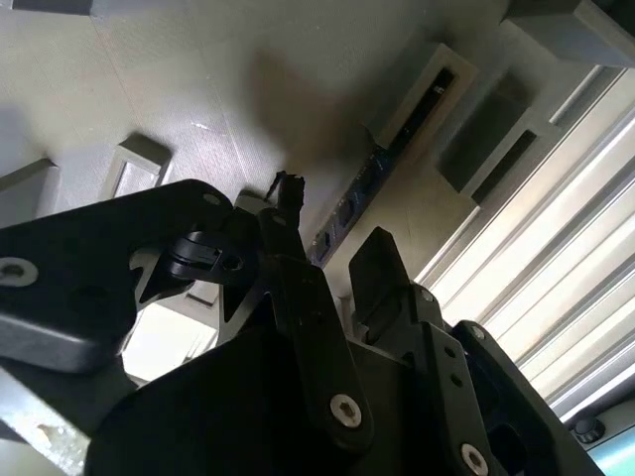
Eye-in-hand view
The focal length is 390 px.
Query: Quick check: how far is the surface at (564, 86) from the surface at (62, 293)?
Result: 168 millimeters
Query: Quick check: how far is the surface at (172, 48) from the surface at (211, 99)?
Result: 21 millimeters
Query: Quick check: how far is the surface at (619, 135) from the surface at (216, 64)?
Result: 161 millimeters
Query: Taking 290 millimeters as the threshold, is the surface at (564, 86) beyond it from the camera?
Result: Nope
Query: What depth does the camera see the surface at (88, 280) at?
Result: 68 millimeters
